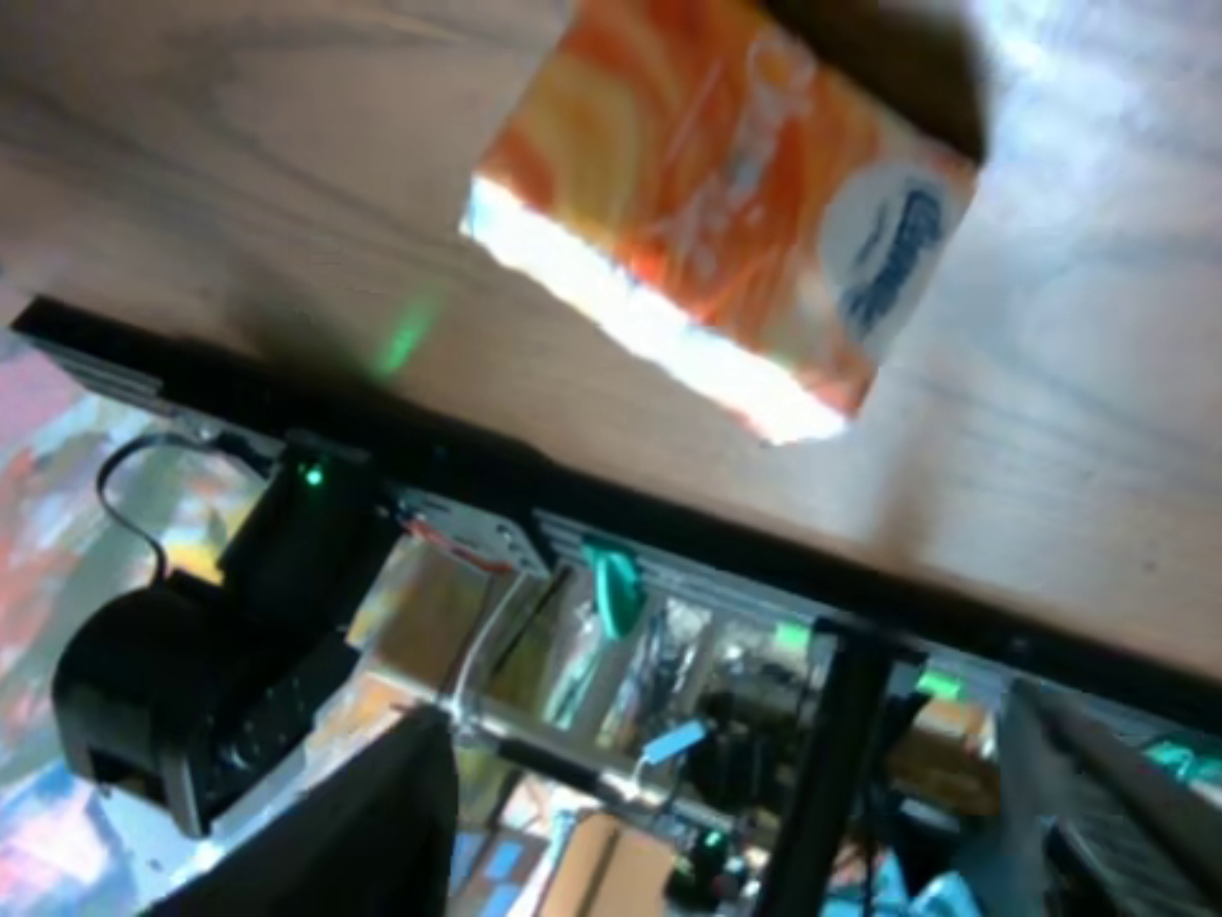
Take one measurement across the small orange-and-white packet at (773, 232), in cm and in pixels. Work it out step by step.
Physical size ~ 6.4 cm
Edges: (536, 75), (908, 321)
Size in the image = sqrt((908 - 536)**2 + (321 - 75)**2) = 446 px
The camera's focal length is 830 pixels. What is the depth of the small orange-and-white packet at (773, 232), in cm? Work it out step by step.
Distance from the camera = focal length * physical size / size in the image = 830 * 6.4 / 446 = 11.9 cm
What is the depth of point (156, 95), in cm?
22.2
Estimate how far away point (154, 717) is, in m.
0.303
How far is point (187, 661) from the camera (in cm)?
31.3
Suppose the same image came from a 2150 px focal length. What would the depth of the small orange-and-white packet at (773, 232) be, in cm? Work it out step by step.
Distance from the camera = focal length * physical size / size in the image = 2150 * 6.4 / 446 = 30.9 cm
